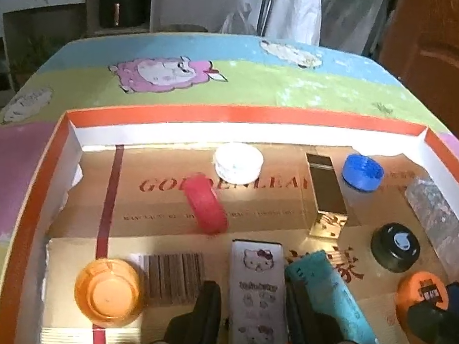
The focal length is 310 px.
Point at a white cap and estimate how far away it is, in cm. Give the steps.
Location: (238, 162)
Edge pixels: (213, 163), (263, 163)
Size in the image = 263 - 213 = 50 px
True size: about 3.1 cm
Depth = focal length * true size / size in the image = 310 * 3.1 / 50 = 19.2 cm
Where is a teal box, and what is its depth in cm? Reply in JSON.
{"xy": [335, 305], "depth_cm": 13.1}
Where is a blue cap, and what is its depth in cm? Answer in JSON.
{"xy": [363, 172], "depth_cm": 21.7}
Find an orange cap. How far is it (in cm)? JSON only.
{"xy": [109, 296], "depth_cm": 11.9}
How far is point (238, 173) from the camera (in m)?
0.19
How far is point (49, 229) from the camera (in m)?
0.14
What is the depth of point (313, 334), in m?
0.09
